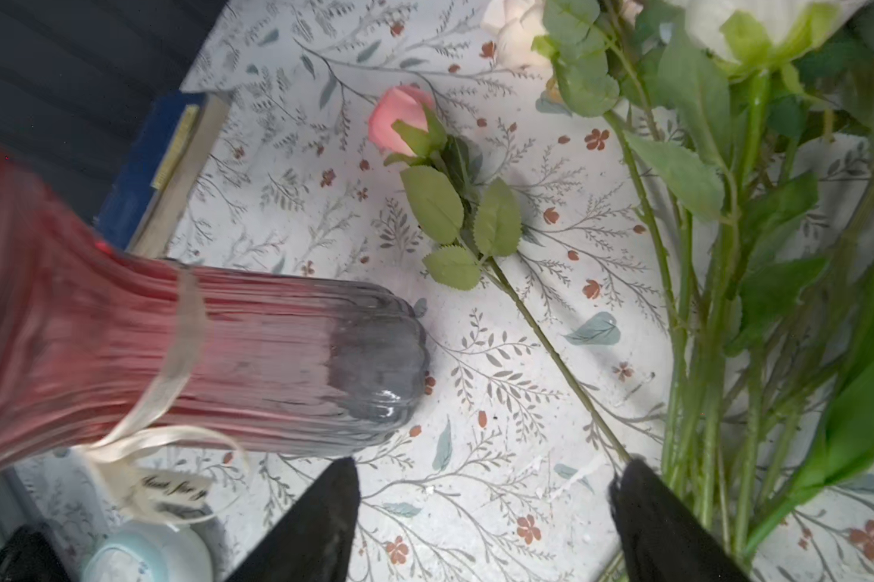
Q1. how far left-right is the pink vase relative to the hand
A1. left 4.7 inches

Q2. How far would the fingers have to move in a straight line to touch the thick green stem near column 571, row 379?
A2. 6.3 inches

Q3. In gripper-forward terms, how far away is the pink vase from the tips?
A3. 1.2 inches

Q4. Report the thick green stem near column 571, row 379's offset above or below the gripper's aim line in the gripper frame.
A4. down 3.4 inches

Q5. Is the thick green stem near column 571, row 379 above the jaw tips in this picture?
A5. yes

